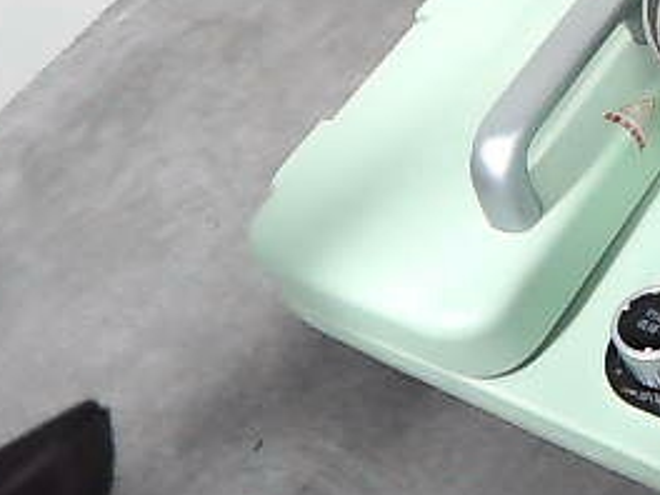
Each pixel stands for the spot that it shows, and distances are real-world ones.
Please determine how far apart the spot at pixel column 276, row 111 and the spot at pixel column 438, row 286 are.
Approximately 13.2 inches.
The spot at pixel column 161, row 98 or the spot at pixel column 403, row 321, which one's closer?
The spot at pixel column 403, row 321.
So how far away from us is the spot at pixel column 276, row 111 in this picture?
Approximately 29.6 inches.
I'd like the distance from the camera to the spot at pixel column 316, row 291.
Approximately 19.4 inches.
